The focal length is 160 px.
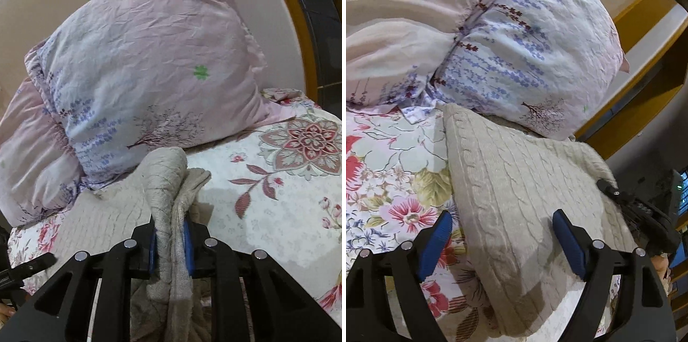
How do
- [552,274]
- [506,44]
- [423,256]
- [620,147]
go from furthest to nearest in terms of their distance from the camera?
[620,147]
[506,44]
[552,274]
[423,256]

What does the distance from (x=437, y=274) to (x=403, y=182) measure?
8.0 centimetres

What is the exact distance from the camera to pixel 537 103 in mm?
285

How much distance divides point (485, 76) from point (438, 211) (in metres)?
0.190

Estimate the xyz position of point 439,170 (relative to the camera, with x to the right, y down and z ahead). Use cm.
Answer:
(-7.8, 0.0, 14.9)

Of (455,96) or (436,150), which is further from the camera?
(455,96)

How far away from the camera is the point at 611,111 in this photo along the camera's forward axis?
136.8 cm

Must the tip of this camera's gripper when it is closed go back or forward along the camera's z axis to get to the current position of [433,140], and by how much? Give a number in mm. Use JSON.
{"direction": "forward", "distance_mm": 32}

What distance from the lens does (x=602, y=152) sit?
1.556 metres

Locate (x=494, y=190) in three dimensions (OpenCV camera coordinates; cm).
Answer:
(-1.7, 1.5, 12.3)

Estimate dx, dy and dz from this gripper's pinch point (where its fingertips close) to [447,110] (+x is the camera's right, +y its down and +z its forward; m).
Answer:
(-0.073, -0.111, 0.047)

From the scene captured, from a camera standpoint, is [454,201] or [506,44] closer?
[454,201]

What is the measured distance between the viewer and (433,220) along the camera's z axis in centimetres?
11.9

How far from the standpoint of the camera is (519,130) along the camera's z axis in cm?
33.5

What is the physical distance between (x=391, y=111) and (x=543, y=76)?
23.5 centimetres

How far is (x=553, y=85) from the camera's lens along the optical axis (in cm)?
25.7

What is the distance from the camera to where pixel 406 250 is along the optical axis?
0.201 feet

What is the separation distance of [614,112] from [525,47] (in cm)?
160.7

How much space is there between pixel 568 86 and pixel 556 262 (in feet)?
0.958

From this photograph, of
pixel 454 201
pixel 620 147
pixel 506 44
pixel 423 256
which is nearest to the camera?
pixel 423 256

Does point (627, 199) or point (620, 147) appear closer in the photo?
point (627, 199)

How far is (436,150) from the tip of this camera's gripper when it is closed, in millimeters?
98

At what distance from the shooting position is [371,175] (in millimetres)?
91

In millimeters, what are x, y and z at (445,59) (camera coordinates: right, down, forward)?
(-101, -164, 178)

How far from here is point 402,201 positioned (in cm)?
10.3

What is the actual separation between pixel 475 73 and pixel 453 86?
0.037 meters

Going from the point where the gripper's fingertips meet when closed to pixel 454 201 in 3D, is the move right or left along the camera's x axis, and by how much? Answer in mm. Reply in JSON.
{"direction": "left", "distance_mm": 48}
